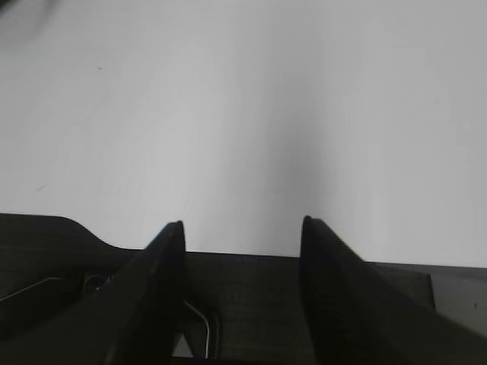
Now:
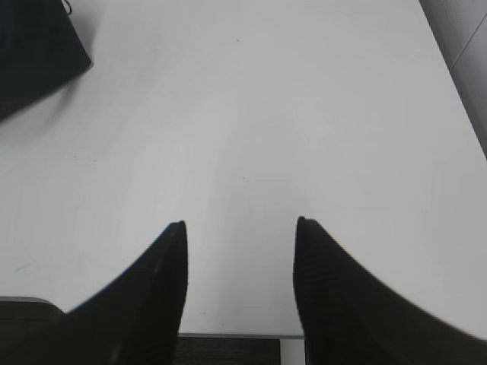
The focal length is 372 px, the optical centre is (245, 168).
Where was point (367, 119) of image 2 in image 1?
[418, 19]
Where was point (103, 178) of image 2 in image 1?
[113, 92]
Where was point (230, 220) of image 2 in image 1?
[249, 144]
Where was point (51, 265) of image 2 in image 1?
[71, 187]
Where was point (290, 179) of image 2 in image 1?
[318, 98]
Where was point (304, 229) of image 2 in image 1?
on the gripper
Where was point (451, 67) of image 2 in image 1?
out of view
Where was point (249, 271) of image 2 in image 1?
[268, 199]
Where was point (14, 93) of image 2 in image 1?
out of view
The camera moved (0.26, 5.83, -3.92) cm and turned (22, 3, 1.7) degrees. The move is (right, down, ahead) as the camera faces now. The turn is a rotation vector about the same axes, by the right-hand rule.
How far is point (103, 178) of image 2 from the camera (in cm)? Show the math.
Match in image 1: (113, 92)
Lens distortion: small
Without the rotation = (113, 92) rotated by (-22, -3, -1.7) degrees = (91, 241)
Shift in y = 241 - 178 = 63 px
Pixels from centre = 241 - 168 = 73 px
Depth = (focal length × move down - pixels from centre × move ahead) / shift = (372 × 5.83 - 73 × (-3.92)) / 63 = (2168.76 - (-286.16)) / 63 = 2454.92 / 63 = 39.0 cm
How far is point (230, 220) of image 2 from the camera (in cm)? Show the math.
Match in image 1: (249, 144)
Lens distortion: small
Without the rotation = (249, 144) rotated by (-22, -3, -1.7) degrees = (230, 291)
Shift in y = 291 - 220 = 71 px
Pixels from centre = 291 - 168 = 123 px
Depth = (focal length × move down - pixels from centre × move ahead) / shift = (372 × 5.83 - 123 × (-3.92)) / 71 = (2168.76 - (-482.16)) / 71 = 2650.92 / 71 = 37.3 cm
